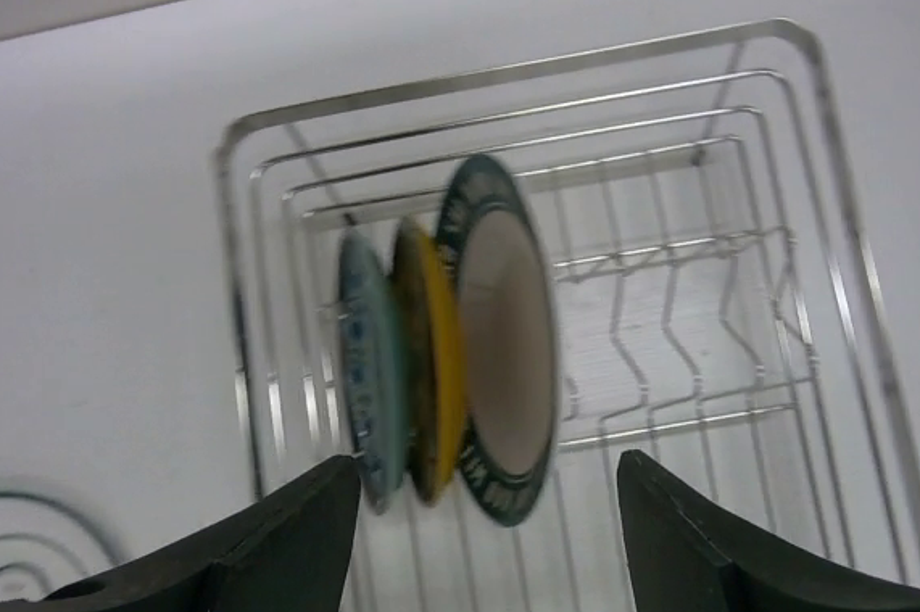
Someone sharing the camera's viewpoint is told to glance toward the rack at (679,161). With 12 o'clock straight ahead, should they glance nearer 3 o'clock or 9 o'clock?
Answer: 3 o'clock.
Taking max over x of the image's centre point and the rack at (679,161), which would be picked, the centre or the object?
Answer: The object.
